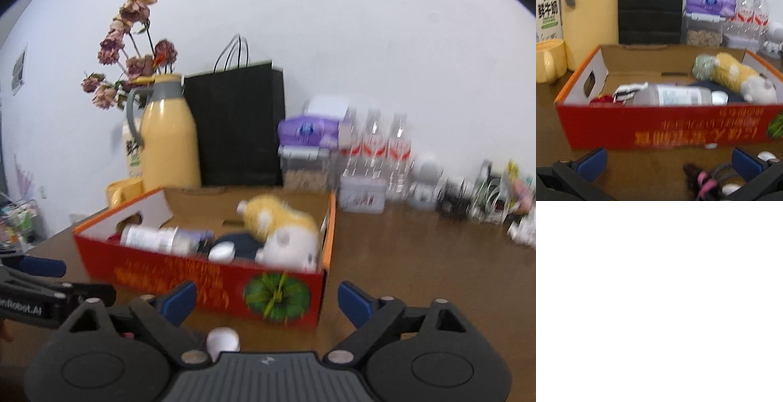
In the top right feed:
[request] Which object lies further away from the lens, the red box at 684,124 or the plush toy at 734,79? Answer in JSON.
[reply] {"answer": "plush toy"}
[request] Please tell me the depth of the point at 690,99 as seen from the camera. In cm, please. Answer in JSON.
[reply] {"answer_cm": 22.2}
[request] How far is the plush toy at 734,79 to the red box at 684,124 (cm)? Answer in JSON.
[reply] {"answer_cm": 15.1}
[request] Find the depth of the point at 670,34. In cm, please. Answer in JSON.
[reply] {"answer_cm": 53.3}
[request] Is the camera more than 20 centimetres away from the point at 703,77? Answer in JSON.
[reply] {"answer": true}
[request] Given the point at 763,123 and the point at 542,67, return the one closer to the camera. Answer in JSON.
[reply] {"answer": "point at 763,123"}
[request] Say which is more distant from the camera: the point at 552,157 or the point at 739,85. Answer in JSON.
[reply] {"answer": "point at 739,85"}
